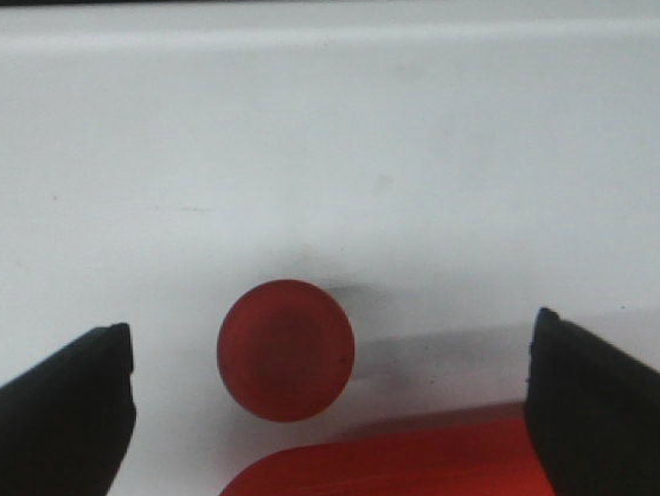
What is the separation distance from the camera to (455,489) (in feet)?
0.756

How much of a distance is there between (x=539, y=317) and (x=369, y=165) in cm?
15.7

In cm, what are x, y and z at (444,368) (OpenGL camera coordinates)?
(4.7, -4.9, -23.9)

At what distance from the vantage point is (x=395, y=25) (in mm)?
263

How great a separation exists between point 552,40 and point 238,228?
0.556ft

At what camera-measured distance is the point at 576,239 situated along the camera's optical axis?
0.839 feet

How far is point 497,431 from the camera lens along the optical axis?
20.6 cm

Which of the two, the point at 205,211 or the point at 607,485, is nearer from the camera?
the point at 607,485

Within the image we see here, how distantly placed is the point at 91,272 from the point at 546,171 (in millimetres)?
199

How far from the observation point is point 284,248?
0.243 meters

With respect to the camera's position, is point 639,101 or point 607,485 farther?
point 639,101

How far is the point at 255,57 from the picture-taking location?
254mm

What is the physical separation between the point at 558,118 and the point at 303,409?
18.4 cm

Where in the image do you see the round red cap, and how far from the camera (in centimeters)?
(286, 351), 16.3 centimeters

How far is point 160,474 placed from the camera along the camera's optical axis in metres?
0.225

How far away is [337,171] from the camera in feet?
0.821

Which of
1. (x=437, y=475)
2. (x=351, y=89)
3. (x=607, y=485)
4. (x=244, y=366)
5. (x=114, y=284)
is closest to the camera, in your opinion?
(x=607, y=485)

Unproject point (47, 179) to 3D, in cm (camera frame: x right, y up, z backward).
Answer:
(-11.5, 2.8, -23.8)
